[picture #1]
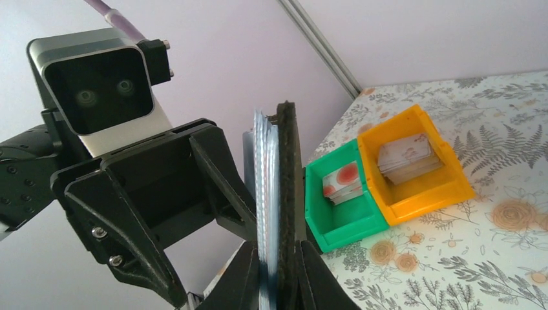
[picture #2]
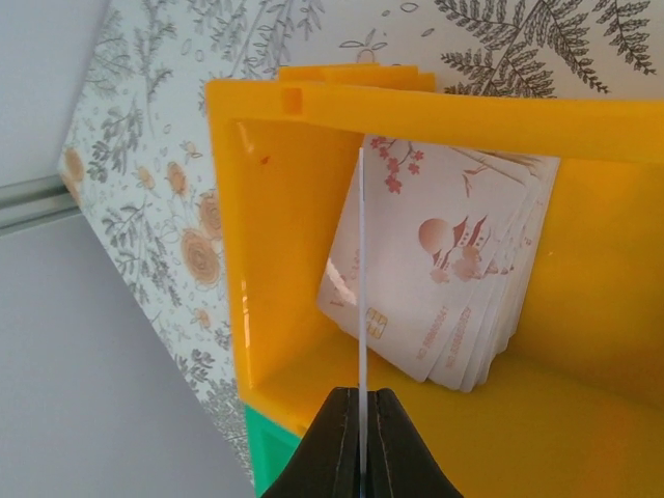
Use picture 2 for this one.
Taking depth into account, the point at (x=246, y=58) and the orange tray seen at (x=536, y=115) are 176 millimetres apart.
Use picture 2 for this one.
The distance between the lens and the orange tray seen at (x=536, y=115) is 81 millimetres.
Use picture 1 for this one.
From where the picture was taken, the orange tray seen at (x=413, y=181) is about 471 millimetres away.
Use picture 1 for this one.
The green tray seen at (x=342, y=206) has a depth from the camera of 546 millimetres.
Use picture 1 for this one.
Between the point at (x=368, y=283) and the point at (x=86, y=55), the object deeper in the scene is the point at (x=368, y=283).
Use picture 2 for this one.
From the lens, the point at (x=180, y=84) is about 261 millimetres away.
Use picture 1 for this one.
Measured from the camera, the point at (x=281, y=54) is 724 millimetres away.
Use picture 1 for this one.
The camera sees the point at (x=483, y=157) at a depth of 414 millimetres.
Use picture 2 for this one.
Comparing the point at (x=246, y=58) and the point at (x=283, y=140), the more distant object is the point at (x=246, y=58).
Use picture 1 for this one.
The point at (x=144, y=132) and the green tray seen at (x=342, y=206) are 448 millimetres apart.
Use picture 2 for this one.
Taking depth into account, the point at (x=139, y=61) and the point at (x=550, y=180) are 250 millimetres apart.
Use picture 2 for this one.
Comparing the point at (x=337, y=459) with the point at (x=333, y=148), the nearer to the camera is the point at (x=337, y=459).
